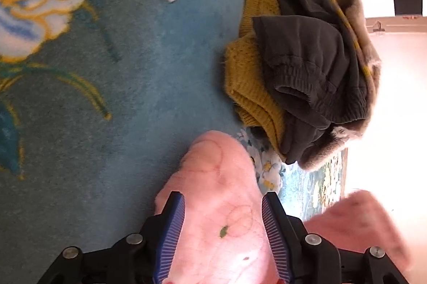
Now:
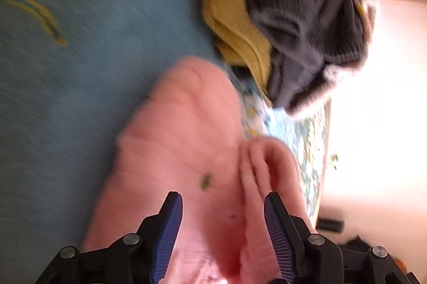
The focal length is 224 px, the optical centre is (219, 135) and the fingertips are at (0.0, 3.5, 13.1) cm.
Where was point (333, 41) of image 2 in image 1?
[339, 104]
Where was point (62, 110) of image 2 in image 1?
[109, 172]
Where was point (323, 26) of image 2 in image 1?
[330, 91]
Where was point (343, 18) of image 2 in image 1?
[349, 81]
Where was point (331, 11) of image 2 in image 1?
[337, 75]
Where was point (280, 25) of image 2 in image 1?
[292, 93]
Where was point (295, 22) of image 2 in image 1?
[304, 92]
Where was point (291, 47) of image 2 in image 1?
[302, 111]
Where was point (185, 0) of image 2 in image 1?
[209, 71]
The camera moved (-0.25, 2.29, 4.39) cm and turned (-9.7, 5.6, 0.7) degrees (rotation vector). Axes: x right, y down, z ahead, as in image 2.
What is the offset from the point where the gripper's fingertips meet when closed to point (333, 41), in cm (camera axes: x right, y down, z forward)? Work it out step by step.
Same point in image 1: (339, 104)
Lens distortion: too large to triangulate
Depth by eye ≈ 21.0 cm
Right of the camera ≈ 12.7 cm
Down from the camera ≈ -10.5 cm
From the fingertips = (right, down, depth) − fingertips = (12.7, -10.5, 21.0) − (0.0, 3.5, 13.1) = (12.7, -14.0, 7.9) cm
Would closing now pinch that exact spot? no
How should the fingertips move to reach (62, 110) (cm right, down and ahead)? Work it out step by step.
Same point in image 1: (109, 172)
Lens distortion: too large to triangulate
Depth by eye ≈ 13.4 cm
Right of the camera ≈ -11.6 cm
Down from the camera ≈ -1.9 cm
From the fingertips = (right, down, depth) − fingertips = (-11.6, -1.9, 13.4) − (0.0, 3.5, 13.1) = (-11.6, -5.4, 0.3) cm
Would closing now pinch that exact spot? no
